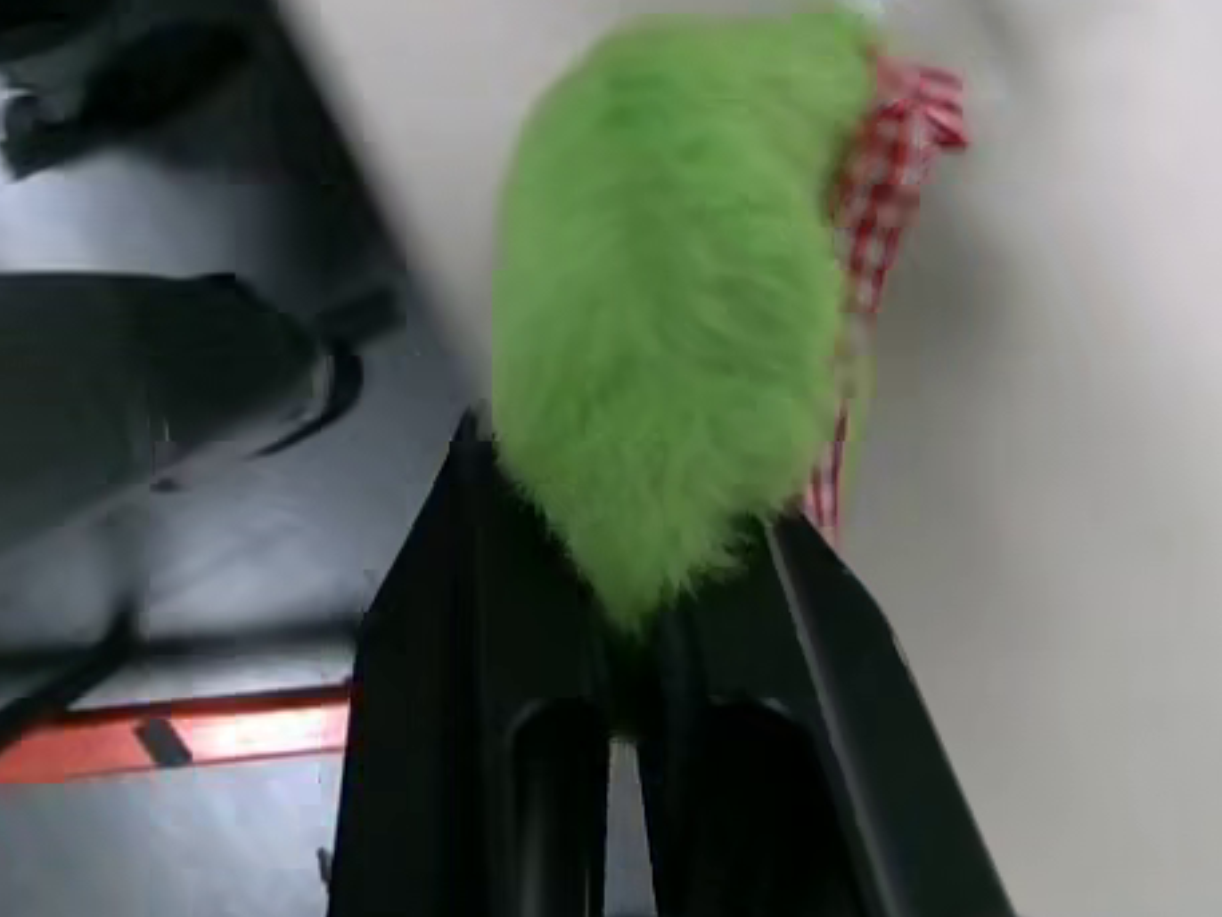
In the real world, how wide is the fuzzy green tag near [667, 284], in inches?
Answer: 1.0 inches.
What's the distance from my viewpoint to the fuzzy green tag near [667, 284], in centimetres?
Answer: 6.9 centimetres.
